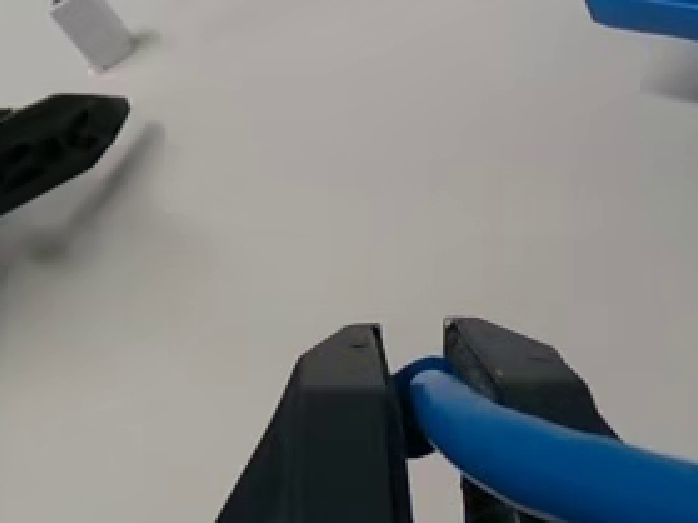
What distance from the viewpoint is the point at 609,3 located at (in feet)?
0.657

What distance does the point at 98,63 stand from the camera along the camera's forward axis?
40.6 cm

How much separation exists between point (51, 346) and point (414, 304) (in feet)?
0.405

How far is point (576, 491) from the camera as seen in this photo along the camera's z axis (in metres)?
0.062

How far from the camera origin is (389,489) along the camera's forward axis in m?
0.070

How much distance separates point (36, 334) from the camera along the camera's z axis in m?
0.294

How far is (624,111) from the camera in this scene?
22.6 centimetres

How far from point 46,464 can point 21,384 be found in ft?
0.126

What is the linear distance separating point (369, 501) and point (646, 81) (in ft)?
0.601

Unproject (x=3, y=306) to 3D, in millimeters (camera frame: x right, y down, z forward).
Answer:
(-112, 15, 315)

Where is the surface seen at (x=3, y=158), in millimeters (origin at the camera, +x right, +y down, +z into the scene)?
(-113, -34, 320)

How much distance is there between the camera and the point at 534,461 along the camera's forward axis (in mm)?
66

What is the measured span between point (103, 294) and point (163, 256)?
0.023 metres

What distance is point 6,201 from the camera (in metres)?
0.326

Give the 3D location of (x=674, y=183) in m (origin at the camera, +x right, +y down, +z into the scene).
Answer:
(0.066, -0.016, 0.203)

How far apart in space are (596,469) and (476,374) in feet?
0.089

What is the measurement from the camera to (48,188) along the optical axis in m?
0.333
